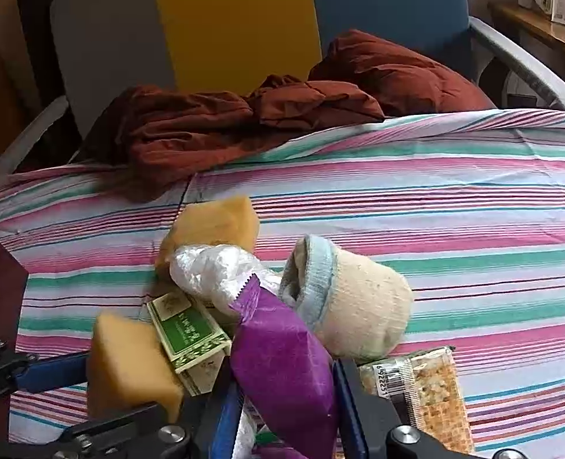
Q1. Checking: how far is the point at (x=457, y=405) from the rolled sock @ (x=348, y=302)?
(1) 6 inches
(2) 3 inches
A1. 2

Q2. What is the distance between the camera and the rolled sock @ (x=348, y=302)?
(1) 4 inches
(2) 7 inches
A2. 2

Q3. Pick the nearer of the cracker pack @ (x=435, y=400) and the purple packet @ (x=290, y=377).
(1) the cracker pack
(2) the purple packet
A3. 2

